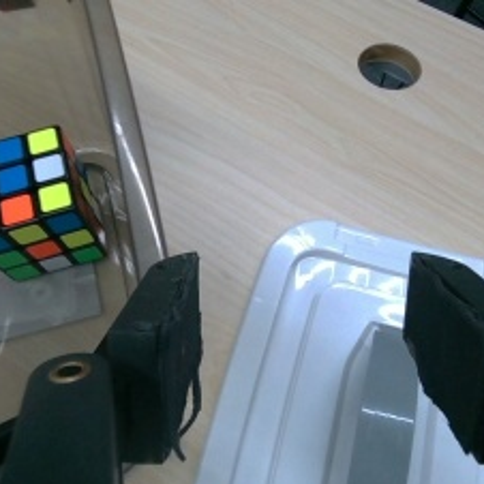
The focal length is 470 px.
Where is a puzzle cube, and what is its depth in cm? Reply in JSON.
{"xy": [31, 228], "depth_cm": 22.9}
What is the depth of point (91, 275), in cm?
27.7
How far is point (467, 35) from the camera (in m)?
0.383
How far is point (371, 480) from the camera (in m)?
0.199
